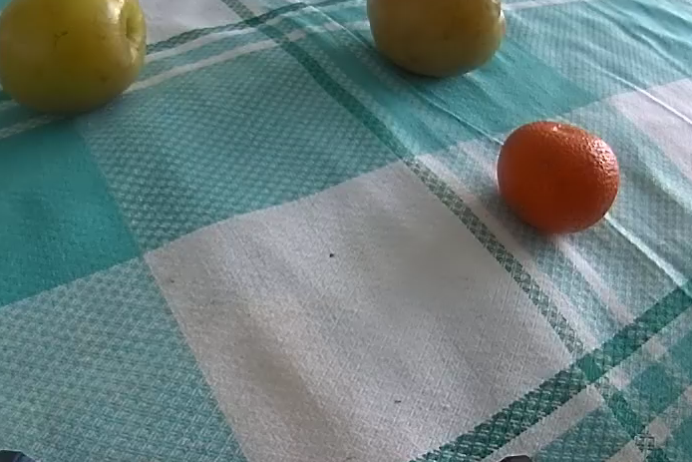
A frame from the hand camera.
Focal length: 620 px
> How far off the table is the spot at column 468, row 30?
2.2cm
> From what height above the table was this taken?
11.3cm
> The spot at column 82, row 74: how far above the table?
2.0cm
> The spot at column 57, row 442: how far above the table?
0.0cm
